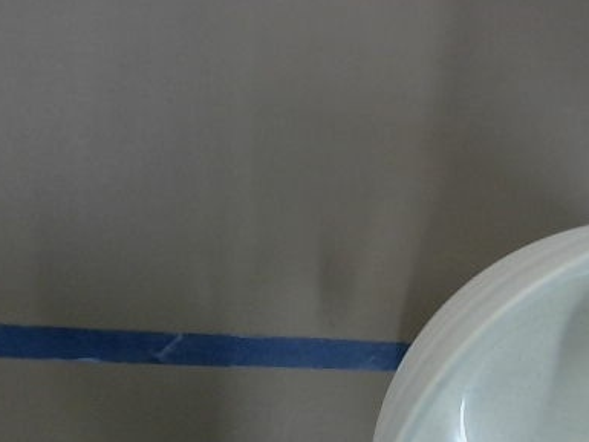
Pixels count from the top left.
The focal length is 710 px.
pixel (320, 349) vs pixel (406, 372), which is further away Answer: pixel (320, 349)
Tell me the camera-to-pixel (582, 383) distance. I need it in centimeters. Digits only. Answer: 22.3
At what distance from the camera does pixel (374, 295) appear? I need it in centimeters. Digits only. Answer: 21.2
